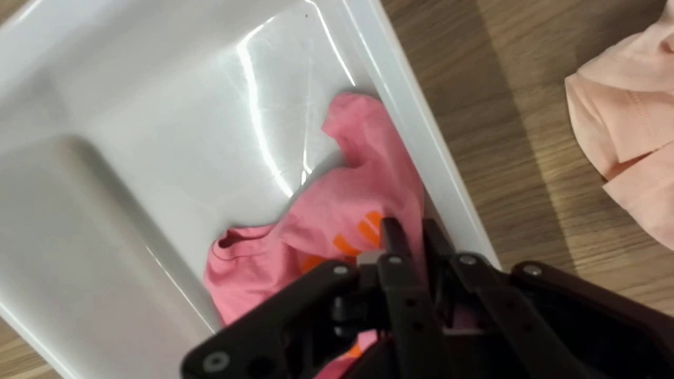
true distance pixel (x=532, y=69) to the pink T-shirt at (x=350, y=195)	127mm
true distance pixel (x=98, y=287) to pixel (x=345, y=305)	223mm
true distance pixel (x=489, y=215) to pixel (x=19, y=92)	267mm
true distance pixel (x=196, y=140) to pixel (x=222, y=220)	65mm
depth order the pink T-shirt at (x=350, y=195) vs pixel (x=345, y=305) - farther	the pink T-shirt at (x=350, y=195)
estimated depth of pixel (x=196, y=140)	274mm
